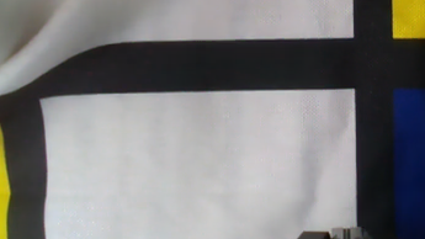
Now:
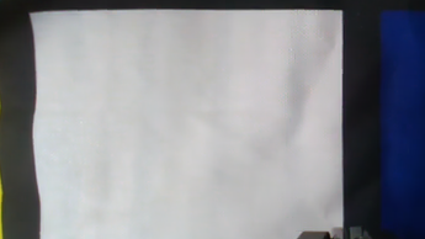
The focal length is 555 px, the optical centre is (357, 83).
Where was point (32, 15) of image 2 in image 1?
[43, 101]
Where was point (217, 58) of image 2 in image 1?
[229, 139]
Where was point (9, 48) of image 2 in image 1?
[19, 134]
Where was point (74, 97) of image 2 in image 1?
[85, 182]
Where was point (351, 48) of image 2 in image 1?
[364, 127]
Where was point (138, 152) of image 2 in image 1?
[150, 235]
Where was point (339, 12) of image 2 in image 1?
[351, 91]
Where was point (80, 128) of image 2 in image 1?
[92, 213]
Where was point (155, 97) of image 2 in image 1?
[167, 180]
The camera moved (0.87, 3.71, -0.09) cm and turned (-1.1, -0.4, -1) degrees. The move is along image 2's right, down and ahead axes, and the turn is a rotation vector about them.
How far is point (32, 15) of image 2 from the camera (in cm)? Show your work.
In image 1: (43, 101)
Lens distortion: small
Corrected for the turn = (43, 101) rotated by (1.1, 0.4, 1) degrees = (48, 85)
Shift in y = 85 − 15 = 70 px
Pixels from centre = 85 − 83 = 2 px
Depth = (focal length × move down − pixels from centre × move ahead) ÷ shift = (555 × 3.71 − 2 × (-0.09)) ÷ 70 = (2059.05 − (-0.18)) ÷ 70 = 2059.23 ÷ 70 = 29.4 cm
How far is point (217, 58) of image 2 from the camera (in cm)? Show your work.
In image 1: (229, 139)
Lens distortion: small
Corrected for the turn = (229, 139) rotated by (1.1, 0.4, 1) degrees = (232, 126)
Shift in y = 126 − 58 = 68 px
Pixels from centre = 126 − 83 = 43 px
Depth = (focal length × move down − pixels from centre × move ahead) ÷ shift = (555 × 3.71 − 43 × (-0.09)) ÷ 68 = (2059.05 − (-3.87)) ÷ 68 = 2062.92 ÷ 68 = 30.3 cm
